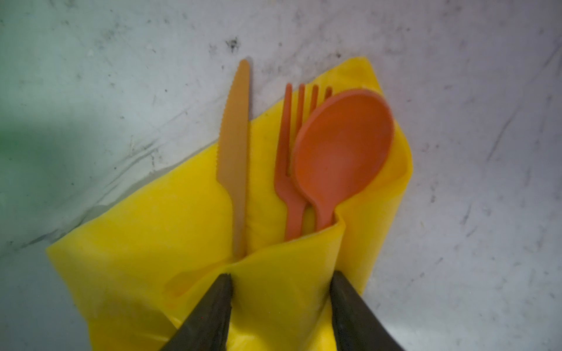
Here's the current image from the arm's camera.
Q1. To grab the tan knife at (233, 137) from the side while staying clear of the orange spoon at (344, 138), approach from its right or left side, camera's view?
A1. Left.

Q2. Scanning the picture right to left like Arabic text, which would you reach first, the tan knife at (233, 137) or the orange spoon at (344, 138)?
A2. The orange spoon.

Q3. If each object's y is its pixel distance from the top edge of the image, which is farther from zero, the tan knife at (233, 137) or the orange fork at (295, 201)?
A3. The orange fork.

